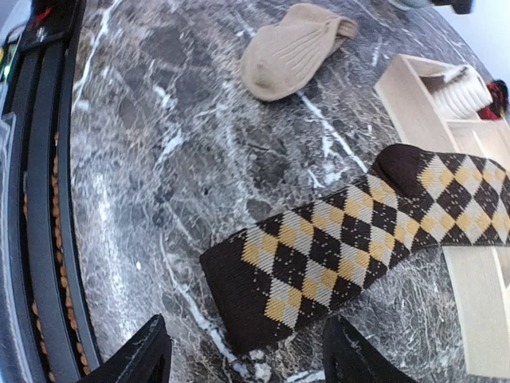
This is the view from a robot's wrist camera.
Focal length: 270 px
How far is the tan sock at <288, 51> in front of your fingers, counting only the gripper's forward direction (meters)? Number only. Answer: 0.185
would 0.05 m of forward travel leave the gripper short of the argyle sock at <289, 269> Answer: yes
For the next grasp on the tan sock at <288, 51>, shift left or shift right? Answer: right
